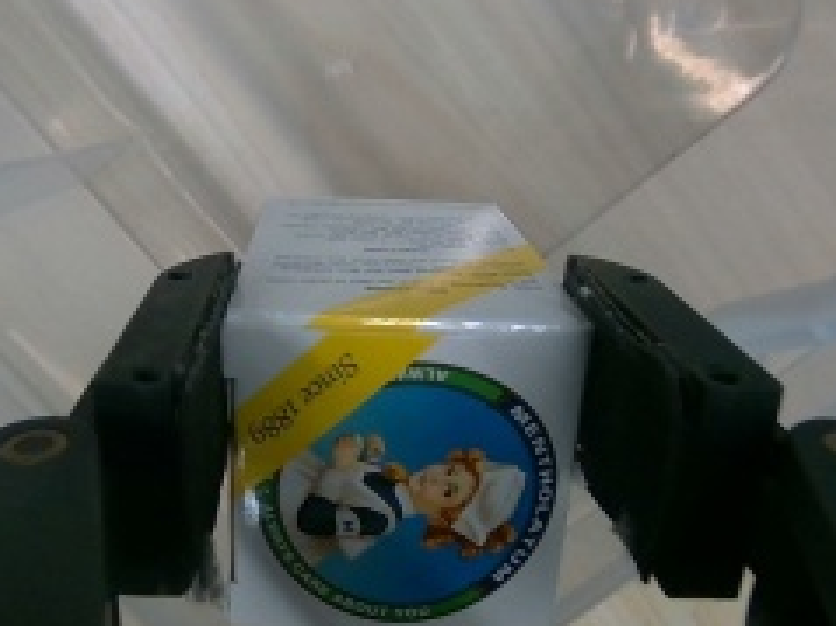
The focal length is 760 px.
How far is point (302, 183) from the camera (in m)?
0.196
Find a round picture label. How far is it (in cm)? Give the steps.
Position in the image: (404, 512)
Edge pixels: (310, 590), (533, 414)
Size in the image = sqrt((533 - 310)^2 + (590 - 414)^2) = 284 px
Physical size: about 3.2 cm
Depth = focal length * physical size / size in the image = 760 * 3.2 / 284 = 8.6 cm
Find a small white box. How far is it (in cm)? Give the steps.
Position in the image: (404, 333)
Edge pixels: (236, 417), (575, 417)
Size in the image = 575 - 236 = 339 px
Physical size: about 3.8 cm
Depth = focal length * physical size / size in the image = 760 * 3.8 / 339 = 8.5 cm
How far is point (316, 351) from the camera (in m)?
0.081
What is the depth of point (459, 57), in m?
0.192
